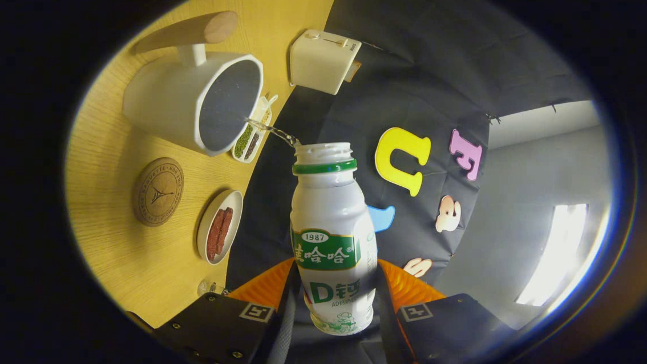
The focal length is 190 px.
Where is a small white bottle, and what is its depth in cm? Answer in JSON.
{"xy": [330, 226], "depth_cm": 9.8}
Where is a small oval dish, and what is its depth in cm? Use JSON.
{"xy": [219, 226], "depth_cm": 34.8}
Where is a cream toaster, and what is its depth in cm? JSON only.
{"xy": [320, 59], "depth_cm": 36.7}
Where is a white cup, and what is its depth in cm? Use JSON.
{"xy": [197, 103], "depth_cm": 5.3}
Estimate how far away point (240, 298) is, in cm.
7.6
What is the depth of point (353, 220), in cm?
10.2
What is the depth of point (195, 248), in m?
0.277
